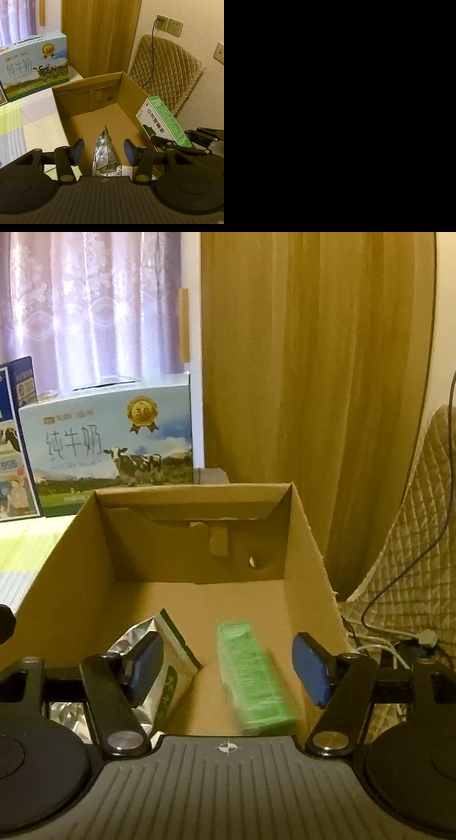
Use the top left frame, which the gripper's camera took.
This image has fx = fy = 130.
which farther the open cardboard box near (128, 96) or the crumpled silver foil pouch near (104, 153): the open cardboard box
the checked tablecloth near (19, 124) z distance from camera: 34 cm
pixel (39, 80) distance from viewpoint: 42 cm
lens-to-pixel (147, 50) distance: 67 cm
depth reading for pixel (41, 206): 4 cm
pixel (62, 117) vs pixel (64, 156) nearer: pixel (64, 156)
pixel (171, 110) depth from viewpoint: 68 cm
